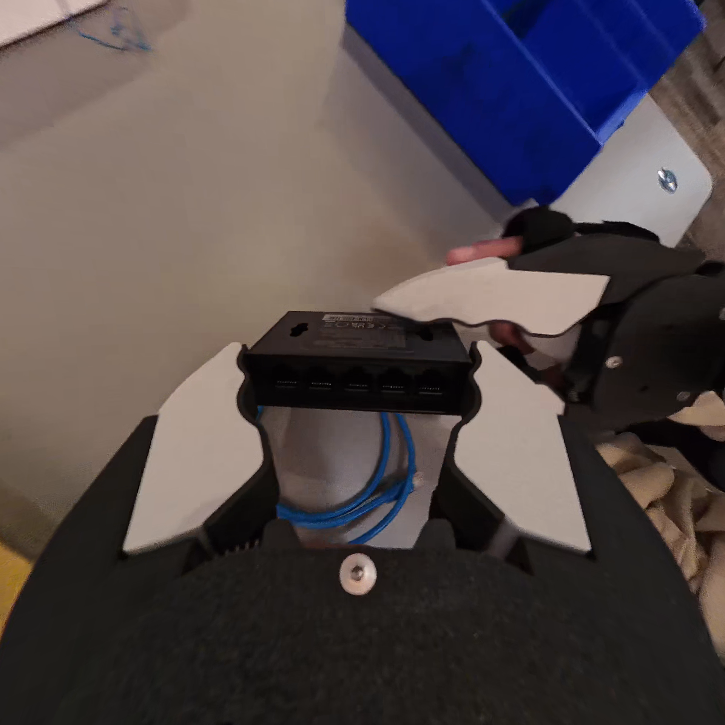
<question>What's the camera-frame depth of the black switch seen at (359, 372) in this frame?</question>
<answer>It's roughly 11.6 cm from the lens.</answer>
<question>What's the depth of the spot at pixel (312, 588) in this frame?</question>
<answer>It's roughly 4.7 cm from the lens.</answer>
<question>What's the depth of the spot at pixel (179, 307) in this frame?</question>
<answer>It's roughly 24.6 cm from the lens.</answer>
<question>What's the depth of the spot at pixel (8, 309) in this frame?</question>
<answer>It's roughly 21.8 cm from the lens.</answer>
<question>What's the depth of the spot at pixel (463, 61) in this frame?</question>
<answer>It's roughly 26.3 cm from the lens.</answer>
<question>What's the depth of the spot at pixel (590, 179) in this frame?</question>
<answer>It's roughly 37.3 cm from the lens.</answer>
